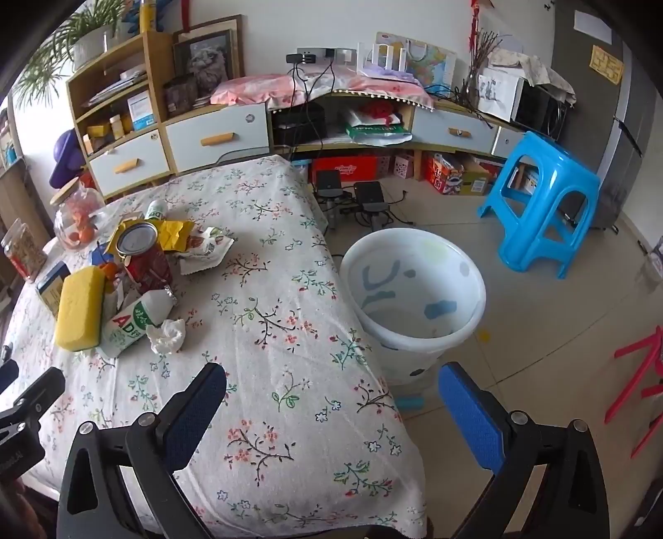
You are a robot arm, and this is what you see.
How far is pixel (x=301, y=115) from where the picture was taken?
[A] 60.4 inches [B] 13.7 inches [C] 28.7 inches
[C] 28.7 inches
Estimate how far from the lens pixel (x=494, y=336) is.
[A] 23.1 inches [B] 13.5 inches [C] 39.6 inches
[A] 23.1 inches
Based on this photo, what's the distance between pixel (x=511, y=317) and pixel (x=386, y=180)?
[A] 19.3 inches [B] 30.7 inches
[B] 30.7 inches
